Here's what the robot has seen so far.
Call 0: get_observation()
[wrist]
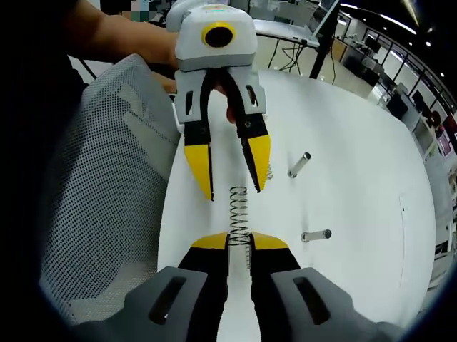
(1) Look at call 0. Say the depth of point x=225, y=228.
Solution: 19.4 cm
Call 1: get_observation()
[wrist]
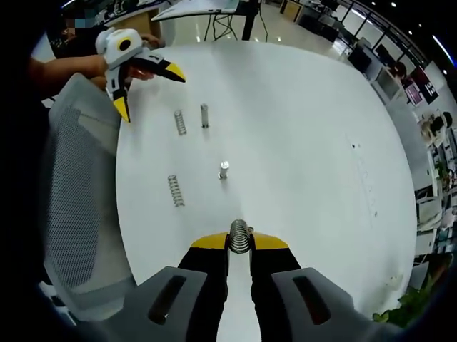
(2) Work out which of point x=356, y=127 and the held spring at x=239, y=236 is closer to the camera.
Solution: the held spring at x=239, y=236
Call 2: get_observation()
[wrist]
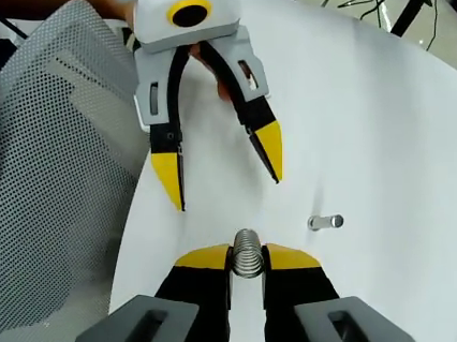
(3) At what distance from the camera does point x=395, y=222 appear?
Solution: 22.0 cm
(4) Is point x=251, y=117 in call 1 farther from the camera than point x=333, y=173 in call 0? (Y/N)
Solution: Y
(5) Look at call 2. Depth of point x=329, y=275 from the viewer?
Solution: 20.8 cm
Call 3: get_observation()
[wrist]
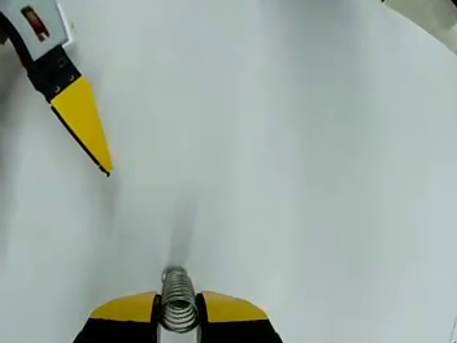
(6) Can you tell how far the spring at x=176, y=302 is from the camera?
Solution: 10.6 cm
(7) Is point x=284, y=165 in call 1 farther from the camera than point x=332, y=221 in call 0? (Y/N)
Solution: Y
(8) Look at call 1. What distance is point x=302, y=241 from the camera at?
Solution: 23.3 cm
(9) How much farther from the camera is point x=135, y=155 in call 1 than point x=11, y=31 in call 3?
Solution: 15.4 cm
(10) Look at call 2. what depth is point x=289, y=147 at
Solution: 24.9 cm
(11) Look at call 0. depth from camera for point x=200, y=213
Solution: 20.2 cm
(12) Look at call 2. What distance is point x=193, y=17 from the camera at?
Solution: 11.1 cm
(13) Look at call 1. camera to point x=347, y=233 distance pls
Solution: 24.6 cm
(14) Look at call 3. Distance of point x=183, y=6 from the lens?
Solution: 22.7 cm
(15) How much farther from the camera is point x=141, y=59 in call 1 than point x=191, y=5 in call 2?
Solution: 8.9 cm
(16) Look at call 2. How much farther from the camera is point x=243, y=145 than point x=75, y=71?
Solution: 8.8 cm
